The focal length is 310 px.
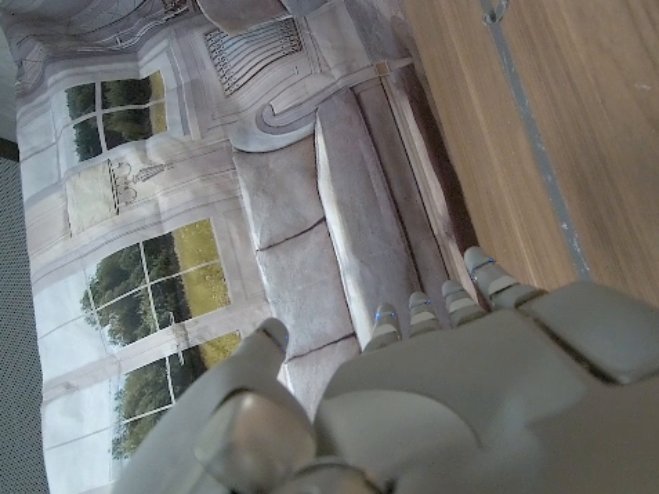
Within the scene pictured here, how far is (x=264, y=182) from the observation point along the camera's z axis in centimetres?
60.5

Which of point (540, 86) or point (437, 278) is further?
point (437, 278)

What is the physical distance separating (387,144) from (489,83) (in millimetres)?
237

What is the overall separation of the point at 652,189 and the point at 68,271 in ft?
2.688

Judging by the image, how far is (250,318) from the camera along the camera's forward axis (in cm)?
55.6

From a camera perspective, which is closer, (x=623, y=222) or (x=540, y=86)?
(x=623, y=222)

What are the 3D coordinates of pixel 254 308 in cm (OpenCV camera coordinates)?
(-12.7, 10.0, 55.8)

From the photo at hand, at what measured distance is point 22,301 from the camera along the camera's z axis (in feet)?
4.002

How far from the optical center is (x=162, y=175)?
0.622 m

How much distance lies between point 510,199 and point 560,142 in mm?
117

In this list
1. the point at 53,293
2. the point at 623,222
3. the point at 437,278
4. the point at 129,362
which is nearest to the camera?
the point at 623,222

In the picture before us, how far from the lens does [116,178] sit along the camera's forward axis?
639mm

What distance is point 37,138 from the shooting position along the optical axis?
743 millimetres

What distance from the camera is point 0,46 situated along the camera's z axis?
962mm

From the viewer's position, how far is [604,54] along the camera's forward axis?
148 mm

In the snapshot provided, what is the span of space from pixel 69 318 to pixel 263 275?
366 mm

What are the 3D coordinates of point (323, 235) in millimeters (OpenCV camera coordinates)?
(-6, -18, 537)

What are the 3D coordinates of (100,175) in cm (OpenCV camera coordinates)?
(-43.0, -12.3, 64.8)

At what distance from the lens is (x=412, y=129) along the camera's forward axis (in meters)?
0.525

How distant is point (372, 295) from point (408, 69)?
0.384 metres

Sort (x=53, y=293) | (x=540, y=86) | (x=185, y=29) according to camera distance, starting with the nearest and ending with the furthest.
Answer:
1. (x=540, y=86)
2. (x=53, y=293)
3. (x=185, y=29)

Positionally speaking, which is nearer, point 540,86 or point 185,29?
point 540,86

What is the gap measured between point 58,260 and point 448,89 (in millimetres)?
749
